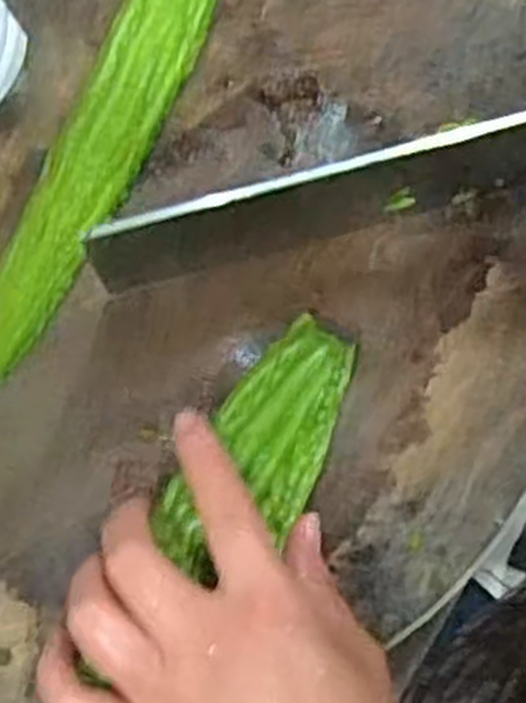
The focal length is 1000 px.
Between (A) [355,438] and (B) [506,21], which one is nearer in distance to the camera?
(A) [355,438]

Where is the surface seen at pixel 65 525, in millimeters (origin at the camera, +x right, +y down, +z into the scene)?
(-76, 67, 388)

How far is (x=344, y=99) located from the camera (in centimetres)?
43.3

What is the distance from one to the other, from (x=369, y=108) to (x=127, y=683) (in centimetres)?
25.4

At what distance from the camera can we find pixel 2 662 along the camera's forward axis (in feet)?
1.23

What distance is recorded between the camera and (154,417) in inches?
15.66

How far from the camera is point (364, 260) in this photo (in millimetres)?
418

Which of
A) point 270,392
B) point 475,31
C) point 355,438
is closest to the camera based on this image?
point 270,392

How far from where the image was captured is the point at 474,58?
0.44 metres

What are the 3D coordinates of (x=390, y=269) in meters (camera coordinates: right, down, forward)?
(0.053, -0.034, 0.416)

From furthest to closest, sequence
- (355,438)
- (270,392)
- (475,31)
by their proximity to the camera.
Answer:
(475,31)
(355,438)
(270,392)

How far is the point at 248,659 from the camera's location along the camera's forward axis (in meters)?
0.32

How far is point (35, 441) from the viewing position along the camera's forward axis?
39.5cm

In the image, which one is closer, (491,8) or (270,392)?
(270,392)

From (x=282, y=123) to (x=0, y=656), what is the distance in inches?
9.59

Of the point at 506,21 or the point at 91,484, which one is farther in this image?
the point at 506,21

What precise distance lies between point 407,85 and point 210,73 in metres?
0.09

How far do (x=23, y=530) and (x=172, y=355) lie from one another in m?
0.09

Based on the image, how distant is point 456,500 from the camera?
0.40m

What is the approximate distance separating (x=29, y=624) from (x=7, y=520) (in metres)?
0.04

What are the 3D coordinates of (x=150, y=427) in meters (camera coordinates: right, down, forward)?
(-0.045, 0.030, 0.394)

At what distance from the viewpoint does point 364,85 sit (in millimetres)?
435

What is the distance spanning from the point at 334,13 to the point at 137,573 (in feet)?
0.85
